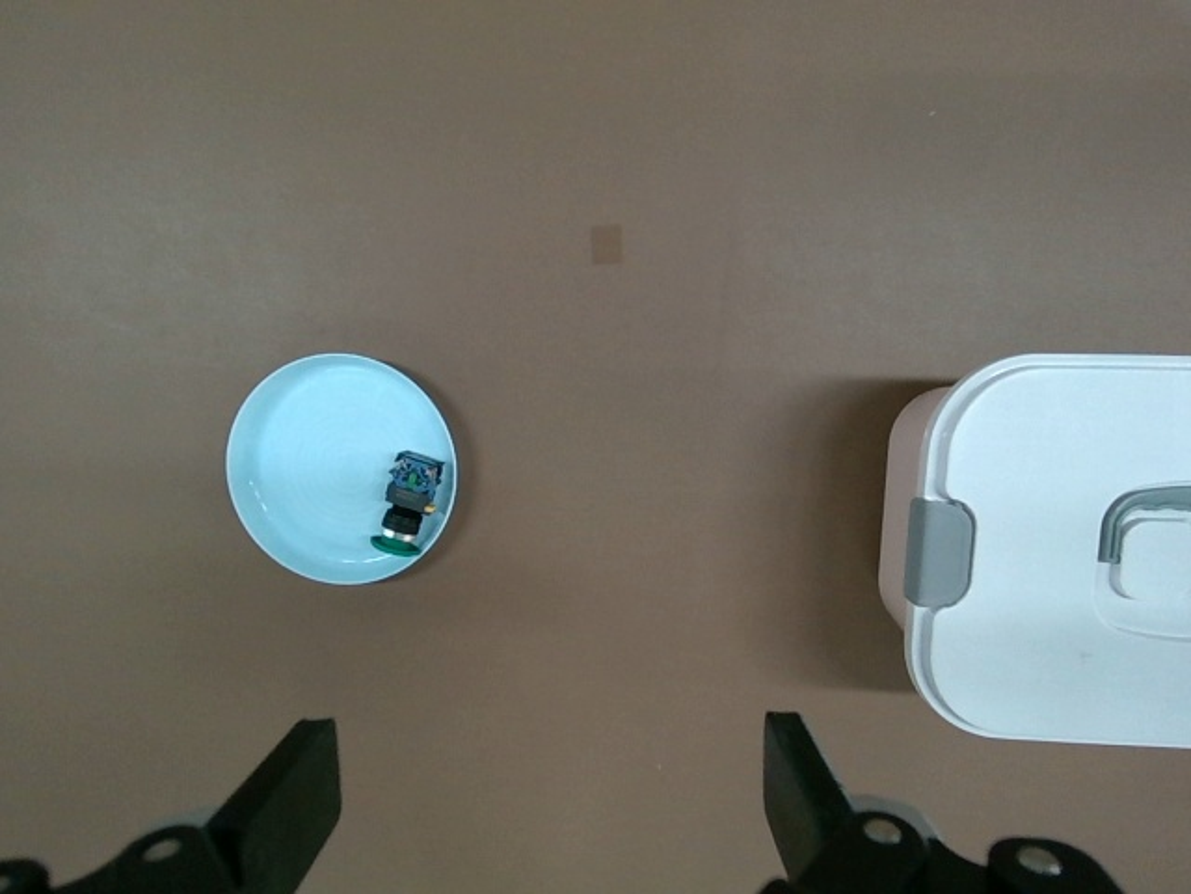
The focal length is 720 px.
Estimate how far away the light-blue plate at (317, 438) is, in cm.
57.9
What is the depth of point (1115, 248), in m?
0.551
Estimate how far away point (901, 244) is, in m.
0.555
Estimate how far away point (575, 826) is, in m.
0.621
